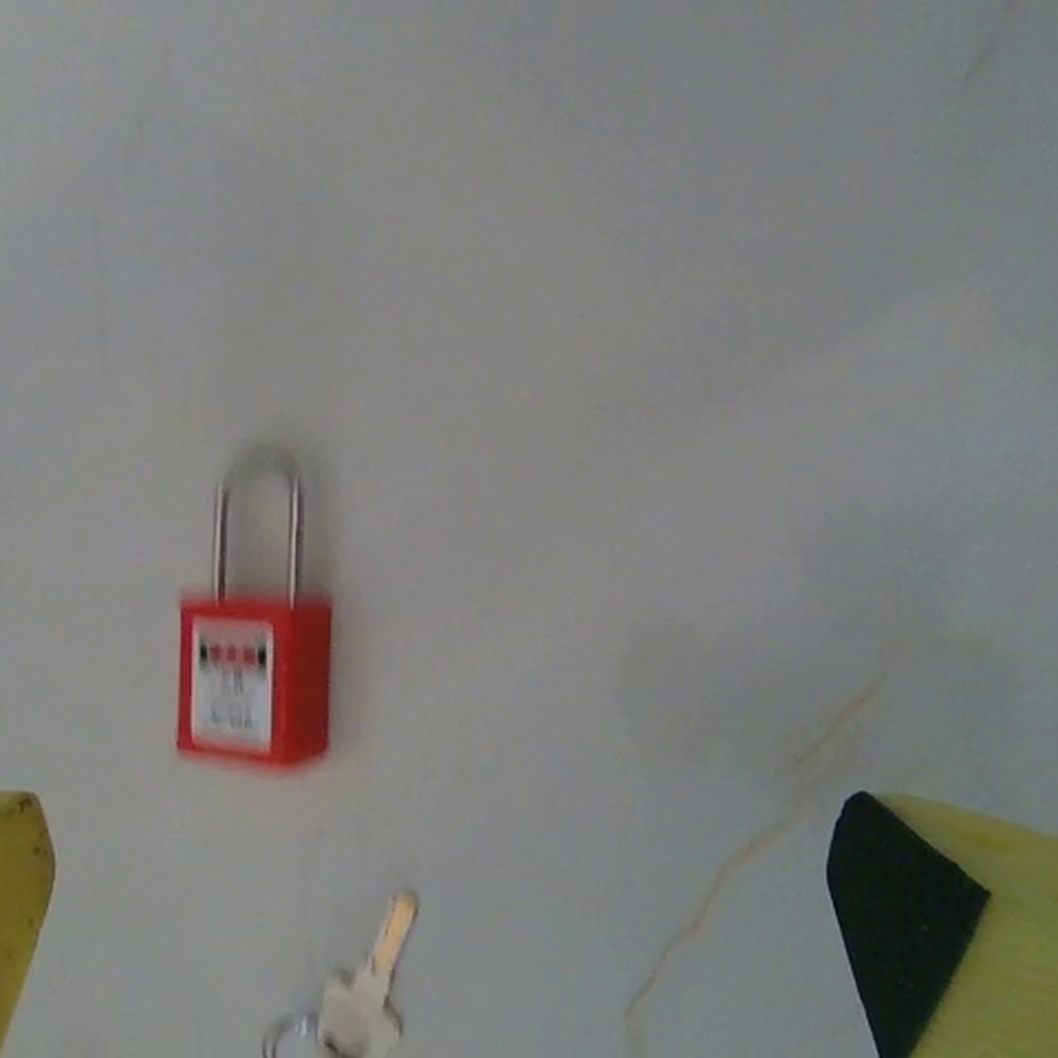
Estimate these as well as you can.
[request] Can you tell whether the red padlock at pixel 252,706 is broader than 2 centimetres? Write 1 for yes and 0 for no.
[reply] 1
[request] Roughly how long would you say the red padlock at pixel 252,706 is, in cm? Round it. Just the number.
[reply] 9
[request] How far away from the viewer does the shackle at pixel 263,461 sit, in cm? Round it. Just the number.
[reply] 26
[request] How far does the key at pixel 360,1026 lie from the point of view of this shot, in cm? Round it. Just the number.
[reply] 24
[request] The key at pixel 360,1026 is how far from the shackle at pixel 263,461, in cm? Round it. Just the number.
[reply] 16
